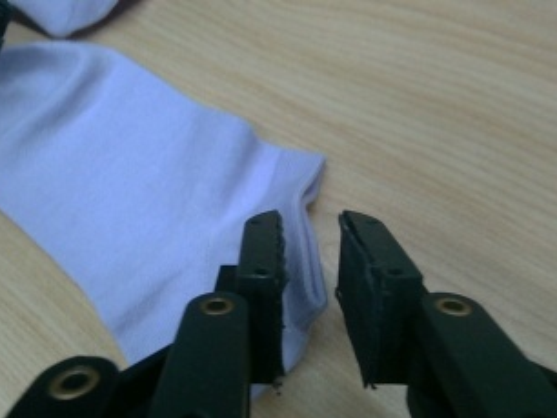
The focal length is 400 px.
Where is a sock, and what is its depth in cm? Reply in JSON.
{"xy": [130, 175], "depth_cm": 15.3}
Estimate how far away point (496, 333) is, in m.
0.062
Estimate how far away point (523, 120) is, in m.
0.147
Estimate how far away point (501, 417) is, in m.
0.046
